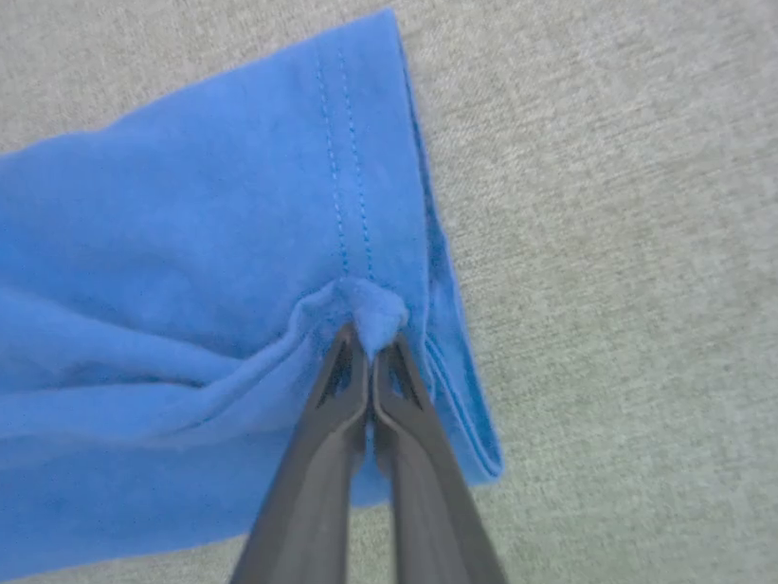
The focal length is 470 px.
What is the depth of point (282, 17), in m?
0.114
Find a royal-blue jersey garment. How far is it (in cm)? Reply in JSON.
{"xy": [42, 330], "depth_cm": 11.1}
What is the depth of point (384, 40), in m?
0.101
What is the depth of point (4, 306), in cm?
11.3
